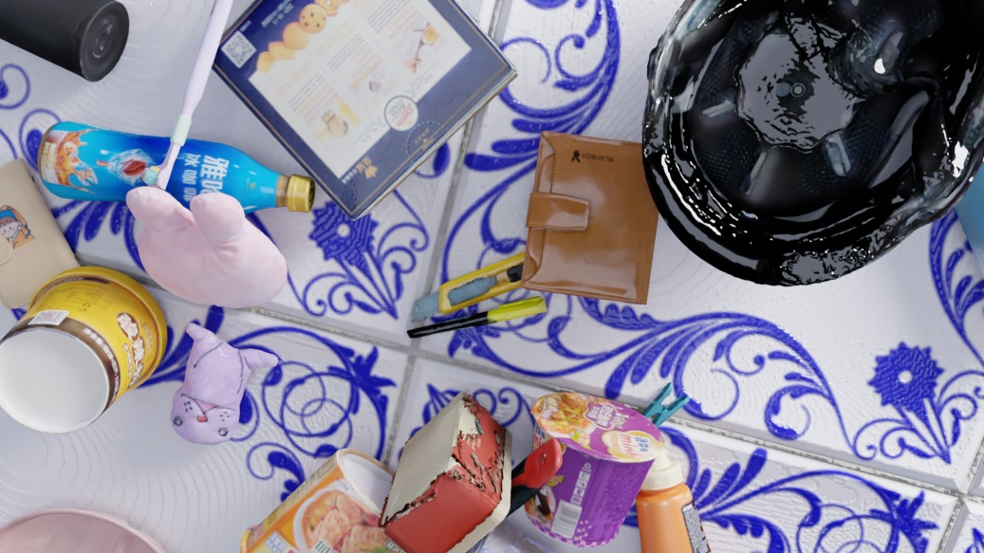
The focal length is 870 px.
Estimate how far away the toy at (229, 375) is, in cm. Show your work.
Edge pixels: (227, 342), (188, 441)
True span ≈ 9.4 cm
Span in pixels = √((227 - 188)² + (441 - 342)²) = 106 px
Distance from the camera = focal length · true span / span in pixels = 870 · 9.4 / 106 = 77.2 cm
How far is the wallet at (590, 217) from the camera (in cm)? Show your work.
Edge pixels: (603, 138), (582, 296)
True span ≈ 13.1 cm
Span in pixels = √((603 - 582)² + (296 - 138)²) = 159 px
Distance from the camera = focal length · true span / span in pixels = 870 · 13.1 / 159 = 71.7 cm
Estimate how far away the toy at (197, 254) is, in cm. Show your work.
Edge pixels: (139, 255), (283, 255)
True span ≈ 11.6 cm
Span in pixels = 283 - 139 = 144 px
Distance from the camera = focal length · true span / span in pixels = 870 · 11.6 / 144 = 70.1 cm
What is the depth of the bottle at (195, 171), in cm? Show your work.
Edge pixels: (38, 155), (314, 194)
True span ≈ 23.1 cm
Span in pixels = √((314 - 38)² + (194 - 155)²) = 279 px
Distance from the camera = focal length · true span / span in pixels = 870 · 23.1 / 279 = 72.0 cm
